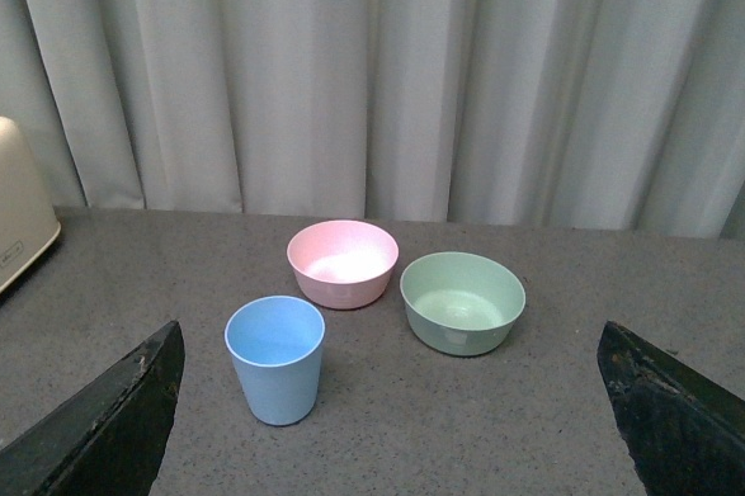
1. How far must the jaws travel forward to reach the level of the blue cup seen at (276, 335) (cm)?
25.7
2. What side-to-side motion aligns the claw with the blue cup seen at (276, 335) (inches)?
left 2.5
